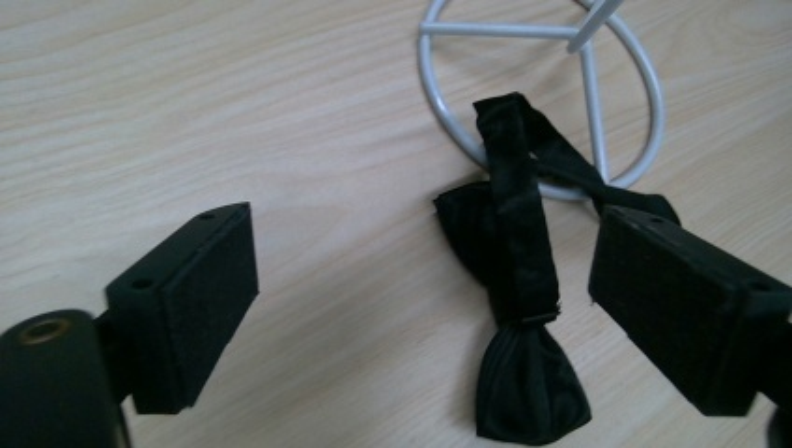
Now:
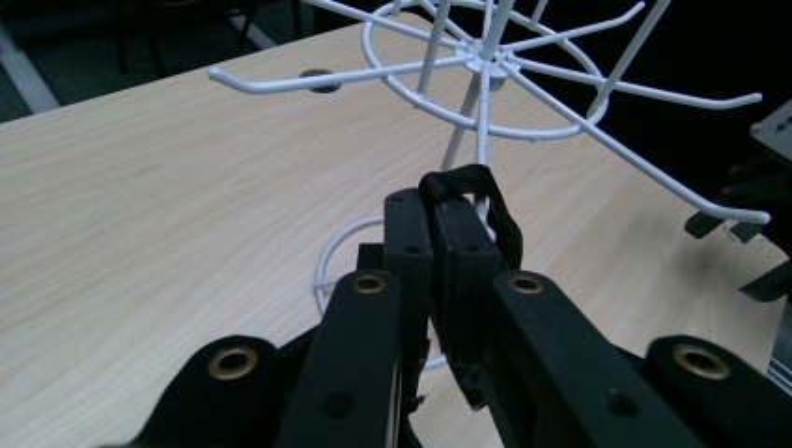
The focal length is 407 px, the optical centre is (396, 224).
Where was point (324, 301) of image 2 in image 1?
[428, 56]
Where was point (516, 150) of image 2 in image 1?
out of view
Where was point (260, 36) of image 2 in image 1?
out of view
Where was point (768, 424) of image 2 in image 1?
on the gripper
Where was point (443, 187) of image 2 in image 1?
moved
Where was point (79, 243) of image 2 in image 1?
out of view
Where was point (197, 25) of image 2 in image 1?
out of view
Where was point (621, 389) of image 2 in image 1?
on the gripper
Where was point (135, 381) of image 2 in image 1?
[128, 71]
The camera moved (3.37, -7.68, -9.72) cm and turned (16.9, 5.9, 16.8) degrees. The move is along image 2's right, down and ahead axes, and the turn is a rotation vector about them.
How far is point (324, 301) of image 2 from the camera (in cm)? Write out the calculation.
Match in image 1: (428, 56)
Lens distortion: small
With the camera's turn undone = (428, 56) rotated by (-16.9, -5.9, -16.8) degrees = (356, 187)
Shift in y = 187 - 301 = -114 px
Pixels from centre = 187 - 224 = -37 px
Depth = (focal length · move down - pixels from centre · move ahead) / shift = (407 · (-7.68) - (-37) · (-9.72)) / (-114) = (-3125.76 - 359.64) / (-114) = -3485.4 / (-114) = 30.6 cm
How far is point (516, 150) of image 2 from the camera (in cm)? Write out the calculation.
Match in image 1: out of view, so can't triangulate
Estimated depth ≈ 47.1 cm
